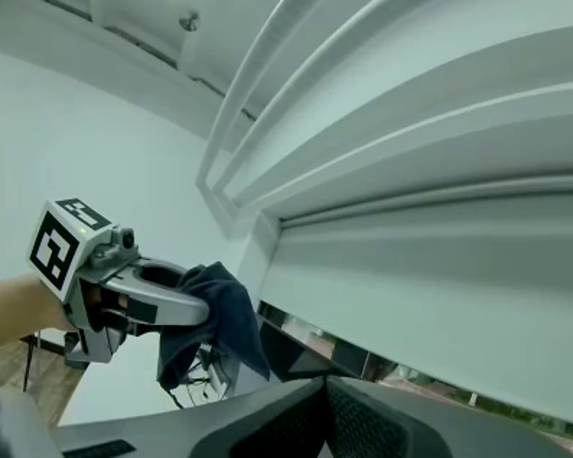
How much distance separates the camera from point (x=269, y=172) in feet?
5.1
Find which of point (x=143, y=269) and point (x=247, y=120) lies farther from the camera.
point (x=247, y=120)
how far away is point (x=230, y=166) from the camera in this shot
Use feet.
5.6
